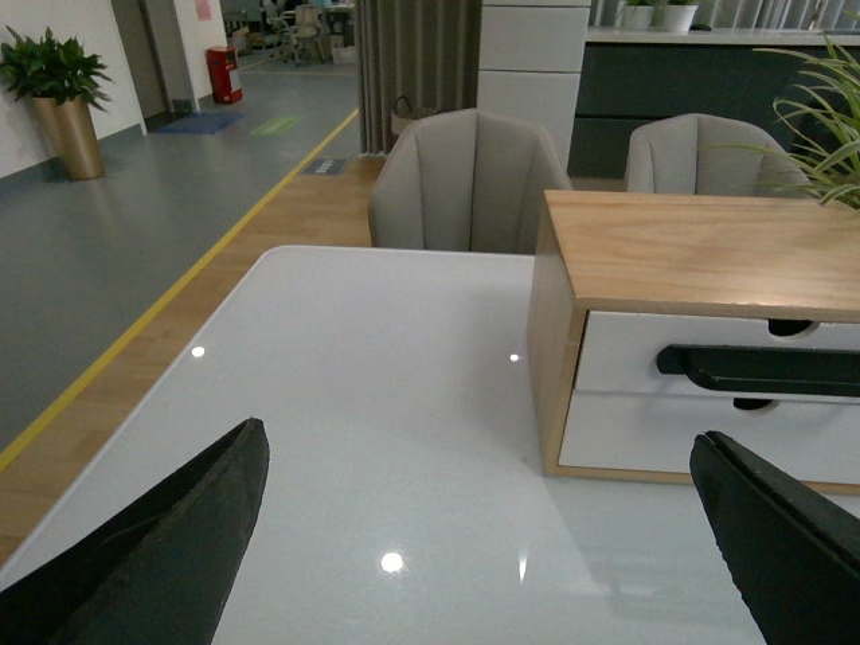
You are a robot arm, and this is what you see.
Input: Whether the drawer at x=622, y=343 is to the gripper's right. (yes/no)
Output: yes
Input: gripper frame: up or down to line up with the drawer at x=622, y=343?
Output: down
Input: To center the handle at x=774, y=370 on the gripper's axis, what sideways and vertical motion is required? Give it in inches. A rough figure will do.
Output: 10 right, then 6 down
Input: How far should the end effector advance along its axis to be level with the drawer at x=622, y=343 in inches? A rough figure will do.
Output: 11
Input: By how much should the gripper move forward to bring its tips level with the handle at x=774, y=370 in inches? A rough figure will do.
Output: 10
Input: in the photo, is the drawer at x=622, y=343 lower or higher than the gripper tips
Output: higher
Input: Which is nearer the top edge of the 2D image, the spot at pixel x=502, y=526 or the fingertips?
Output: the fingertips
